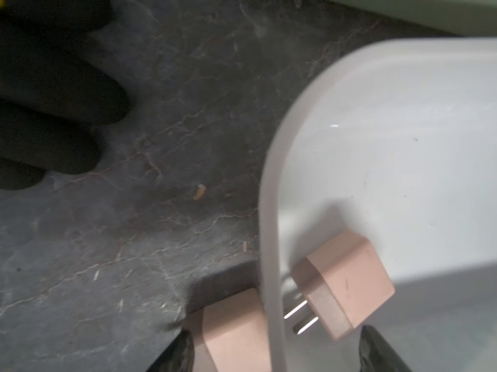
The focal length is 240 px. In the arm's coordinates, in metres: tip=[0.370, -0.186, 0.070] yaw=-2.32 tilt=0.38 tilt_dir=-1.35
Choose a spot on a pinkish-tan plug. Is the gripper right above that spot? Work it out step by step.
Pinkish-tan plug: at (227, 327)
Where the gripper would land: (272, 349)
Gap right in the image ≈ -0.017 m
Gap up in the image ≈ -0.007 m (as if seen from straight overhead; perspective puts the point's pixel above the landing spot)
Image right, in the arm's axes = (cos(yaw), sin(yaw)) = (cos(-2.32), sin(-2.32)) = (-0.681, -0.732)
Image up, in the arm's axes = (-sin(yaw), cos(yaw)) = (0.732, -0.681)
Move = gap right * image right + gap up * image up = -0.017 * (-0.681, -0.732) + (-0.007) * (0.732, -0.681) = (0.006, 0.017) m
New position = tip + move = (0.370, -0.186) + (0.006, 0.017) = (0.376, -0.169) m
Distance to move = sqrt(0.006^2 + 0.017^2) = 0.018 m
Lined up (within 0.02 m)? 0.018 < 0.02, so yes
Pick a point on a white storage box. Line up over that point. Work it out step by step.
White storage box: at (445, 147)
Where the gripper would land: (272, 349)
Gap right in the image ≈ 0.120 m
Gap up in the image ≈ 0.078 m
Image right, in the arm's axes = (cos(yaw), sin(yaw)) = (cos(-2.32), sin(-2.32)) = (-0.681, -0.732)
Image up, in the arm's axes = (-sin(yaw), cos(yaw)) = (0.732, -0.681)
Move = gap right * image right + gap up * image up = 0.120 * (-0.681, -0.732) + 0.078 * (0.732, -0.681) = (-0.025, -0.141) m
New position = tip + move = (0.370, -0.186) + (-0.025, -0.141) = (0.345, -0.327) m
Distance to move = sqrt((-0.025)^2 + (-0.141)^2) = 0.143 m
Lined up to begin with (within 0.02 m)? 0.143 >= 0.02, so no
